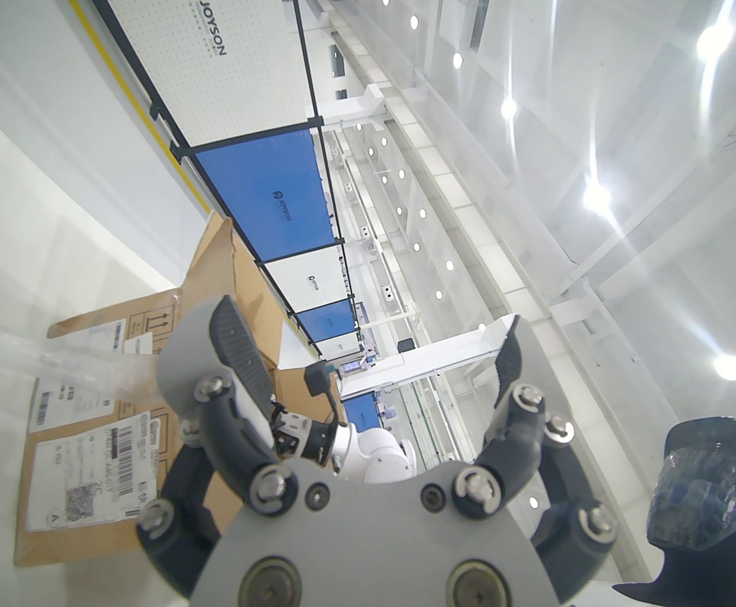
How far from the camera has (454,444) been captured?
20.151ft

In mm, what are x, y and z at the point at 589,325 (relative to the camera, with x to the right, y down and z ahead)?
(3512, 366, 4421)

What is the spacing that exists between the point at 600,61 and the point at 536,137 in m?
1.296

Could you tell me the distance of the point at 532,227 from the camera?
4.833 m

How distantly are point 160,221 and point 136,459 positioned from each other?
198.2cm

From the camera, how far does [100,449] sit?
222 millimetres

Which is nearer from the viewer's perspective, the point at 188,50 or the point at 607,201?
the point at 188,50

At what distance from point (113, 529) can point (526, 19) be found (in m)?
6.312

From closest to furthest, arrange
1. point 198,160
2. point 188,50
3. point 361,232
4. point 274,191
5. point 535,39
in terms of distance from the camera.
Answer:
point 188,50 < point 198,160 < point 274,191 < point 535,39 < point 361,232

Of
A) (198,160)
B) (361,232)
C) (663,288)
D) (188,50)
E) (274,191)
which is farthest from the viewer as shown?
(361,232)

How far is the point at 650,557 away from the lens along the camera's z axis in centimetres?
348.8

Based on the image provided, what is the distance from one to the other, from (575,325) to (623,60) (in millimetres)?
3769

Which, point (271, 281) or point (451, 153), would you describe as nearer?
point (271, 281)

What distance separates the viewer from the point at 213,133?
6.715 ft

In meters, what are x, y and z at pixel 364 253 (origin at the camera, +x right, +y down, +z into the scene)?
(-0.270, -1.296, 7.157)

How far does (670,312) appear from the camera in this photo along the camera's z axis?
324.0 cm

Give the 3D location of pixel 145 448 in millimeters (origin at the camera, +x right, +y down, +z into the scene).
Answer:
(-196, 124, 222)

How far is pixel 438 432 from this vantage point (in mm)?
6485

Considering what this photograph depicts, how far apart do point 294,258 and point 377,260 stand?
13.478 ft

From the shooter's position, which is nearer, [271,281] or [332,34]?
[271,281]

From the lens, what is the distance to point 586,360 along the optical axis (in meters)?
4.532

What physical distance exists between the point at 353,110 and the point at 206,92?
5.889 m

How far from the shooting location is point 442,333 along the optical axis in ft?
23.833
